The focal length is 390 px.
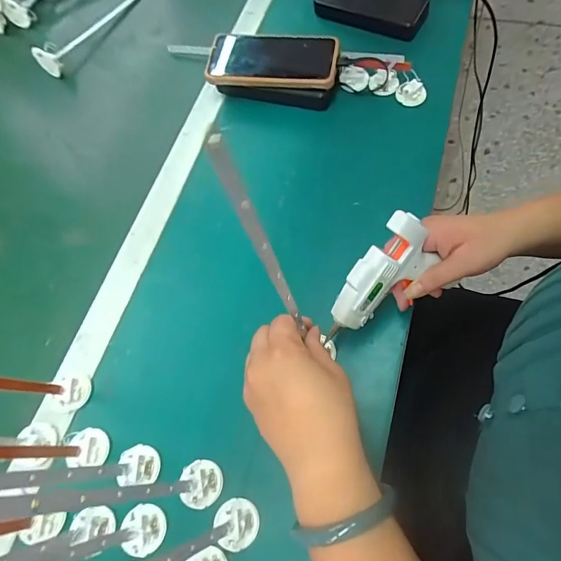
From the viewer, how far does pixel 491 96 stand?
1.354m

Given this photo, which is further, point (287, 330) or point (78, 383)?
point (78, 383)

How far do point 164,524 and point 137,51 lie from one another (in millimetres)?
621

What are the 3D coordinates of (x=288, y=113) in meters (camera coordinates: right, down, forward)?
(0.019, -0.218, 0.528)

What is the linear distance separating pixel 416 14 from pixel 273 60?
22.2 centimetres

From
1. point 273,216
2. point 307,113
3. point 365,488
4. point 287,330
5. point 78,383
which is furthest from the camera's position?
point 307,113

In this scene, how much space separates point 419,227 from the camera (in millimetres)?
314

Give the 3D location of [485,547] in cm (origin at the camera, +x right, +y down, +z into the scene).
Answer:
(11.1, 14.4, 18.3)

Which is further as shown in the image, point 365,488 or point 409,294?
point 409,294

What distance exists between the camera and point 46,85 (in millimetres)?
653

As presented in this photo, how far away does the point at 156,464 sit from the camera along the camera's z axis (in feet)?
1.223

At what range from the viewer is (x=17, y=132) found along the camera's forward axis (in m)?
0.642

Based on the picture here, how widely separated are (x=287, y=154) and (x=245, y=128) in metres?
0.068

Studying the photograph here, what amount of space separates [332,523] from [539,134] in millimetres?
1495

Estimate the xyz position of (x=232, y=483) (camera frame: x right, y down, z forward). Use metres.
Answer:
(-0.039, 0.189, 0.360)

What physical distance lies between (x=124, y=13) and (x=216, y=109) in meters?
0.238

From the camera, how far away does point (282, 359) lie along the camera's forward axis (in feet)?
0.854

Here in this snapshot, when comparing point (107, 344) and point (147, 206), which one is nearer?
point (107, 344)

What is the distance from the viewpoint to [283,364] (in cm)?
25.8

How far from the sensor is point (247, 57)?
0.511 m

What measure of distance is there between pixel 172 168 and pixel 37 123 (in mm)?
263

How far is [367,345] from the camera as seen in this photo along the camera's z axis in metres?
0.377

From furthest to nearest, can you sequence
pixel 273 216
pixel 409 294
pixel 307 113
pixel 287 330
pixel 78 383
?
1. pixel 307 113
2. pixel 273 216
3. pixel 78 383
4. pixel 409 294
5. pixel 287 330
